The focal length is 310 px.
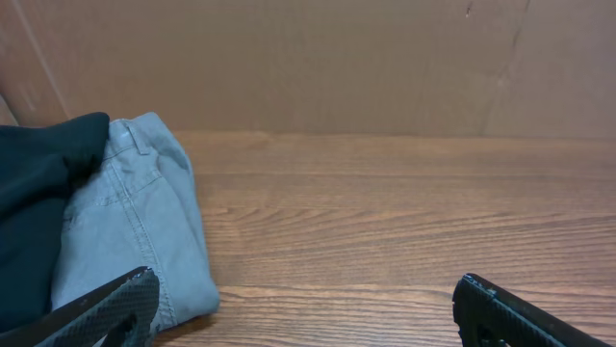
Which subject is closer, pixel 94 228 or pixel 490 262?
pixel 94 228

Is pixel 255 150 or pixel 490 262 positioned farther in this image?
pixel 255 150

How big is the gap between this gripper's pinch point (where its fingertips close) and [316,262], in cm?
23.7

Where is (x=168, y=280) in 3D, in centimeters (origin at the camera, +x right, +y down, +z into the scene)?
(-10.8, 8.1, 23.9)

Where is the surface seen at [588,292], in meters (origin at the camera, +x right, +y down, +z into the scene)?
(0.272, 0.115, 0.302)

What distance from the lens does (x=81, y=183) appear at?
297 mm

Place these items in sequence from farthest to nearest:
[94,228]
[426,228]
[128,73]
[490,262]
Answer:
[128,73], [426,228], [490,262], [94,228]

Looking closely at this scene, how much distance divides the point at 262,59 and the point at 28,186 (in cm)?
39.7

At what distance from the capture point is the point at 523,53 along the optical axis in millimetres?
546

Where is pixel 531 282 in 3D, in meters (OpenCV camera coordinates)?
(0.222, 0.108, 0.309)

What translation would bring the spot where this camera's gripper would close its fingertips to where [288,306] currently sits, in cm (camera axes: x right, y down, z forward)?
(-1.8, 8.4, 18.4)

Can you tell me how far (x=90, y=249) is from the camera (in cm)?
24.4

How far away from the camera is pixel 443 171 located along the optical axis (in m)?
0.50

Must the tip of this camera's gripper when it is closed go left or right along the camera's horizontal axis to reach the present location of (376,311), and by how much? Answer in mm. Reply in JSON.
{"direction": "right", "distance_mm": 61}

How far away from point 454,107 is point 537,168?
0.576ft

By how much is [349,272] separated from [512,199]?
0.922 feet

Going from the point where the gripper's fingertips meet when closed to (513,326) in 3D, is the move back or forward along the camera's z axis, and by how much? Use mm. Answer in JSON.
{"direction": "back", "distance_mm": 26}

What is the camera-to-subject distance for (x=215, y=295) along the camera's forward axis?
25.1 centimetres

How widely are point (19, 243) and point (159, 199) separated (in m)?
0.10

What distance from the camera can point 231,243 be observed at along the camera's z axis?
0.34m

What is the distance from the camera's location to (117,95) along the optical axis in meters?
0.57

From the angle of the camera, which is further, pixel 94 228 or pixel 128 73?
pixel 128 73

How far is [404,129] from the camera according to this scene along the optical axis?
621mm

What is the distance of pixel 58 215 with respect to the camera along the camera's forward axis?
9.40 inches

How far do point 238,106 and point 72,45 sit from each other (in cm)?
28.9

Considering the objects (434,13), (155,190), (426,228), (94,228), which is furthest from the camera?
(434,13)

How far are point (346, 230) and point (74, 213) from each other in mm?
271
